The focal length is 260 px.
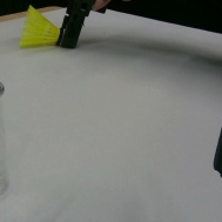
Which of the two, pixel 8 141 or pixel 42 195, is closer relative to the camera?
pixel 42 195

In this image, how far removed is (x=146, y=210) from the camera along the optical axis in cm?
18.1

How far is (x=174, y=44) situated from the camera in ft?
1.627

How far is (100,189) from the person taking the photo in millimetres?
187

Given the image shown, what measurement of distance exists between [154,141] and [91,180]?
8.0 cm

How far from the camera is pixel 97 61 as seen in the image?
378mm

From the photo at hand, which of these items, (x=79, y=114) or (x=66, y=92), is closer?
(x=79, y=114)

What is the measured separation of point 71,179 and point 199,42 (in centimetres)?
42.8

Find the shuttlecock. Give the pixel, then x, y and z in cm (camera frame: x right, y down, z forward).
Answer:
[39, 28], at (-11.3, -13.1, 39.1)

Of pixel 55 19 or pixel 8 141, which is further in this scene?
pixel 55 19

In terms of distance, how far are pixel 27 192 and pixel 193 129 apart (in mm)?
176

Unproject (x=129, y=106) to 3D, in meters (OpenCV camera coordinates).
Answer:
(0.019, -0.005, 0.288)

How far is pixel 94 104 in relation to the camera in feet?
0.921

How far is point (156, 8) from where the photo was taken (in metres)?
0.670

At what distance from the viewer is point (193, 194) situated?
20.2 cm

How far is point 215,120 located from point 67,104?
15.9 centimetres

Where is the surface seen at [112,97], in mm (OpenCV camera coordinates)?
(0, -16, 300)

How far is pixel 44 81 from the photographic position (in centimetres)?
30.4
